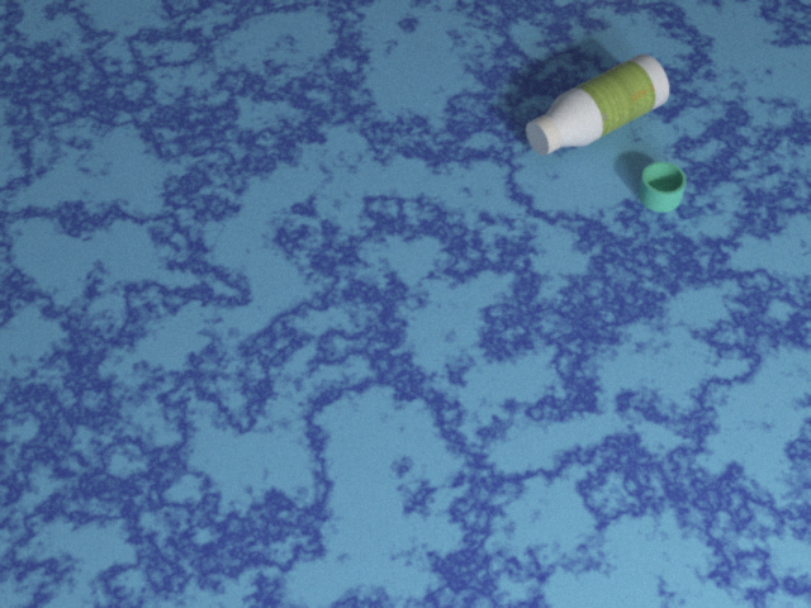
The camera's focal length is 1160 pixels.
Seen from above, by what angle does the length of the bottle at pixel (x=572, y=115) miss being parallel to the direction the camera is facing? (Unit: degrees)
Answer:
Approx. 56°
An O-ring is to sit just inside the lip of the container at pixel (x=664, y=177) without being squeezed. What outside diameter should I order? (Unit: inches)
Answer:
Approx. 1 inch
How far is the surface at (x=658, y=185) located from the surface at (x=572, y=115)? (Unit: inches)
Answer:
Approx. 4 inches
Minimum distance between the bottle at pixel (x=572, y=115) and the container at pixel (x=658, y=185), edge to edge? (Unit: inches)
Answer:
Approx. 2 inches
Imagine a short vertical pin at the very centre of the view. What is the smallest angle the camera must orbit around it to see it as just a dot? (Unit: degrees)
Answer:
Approx. 36°
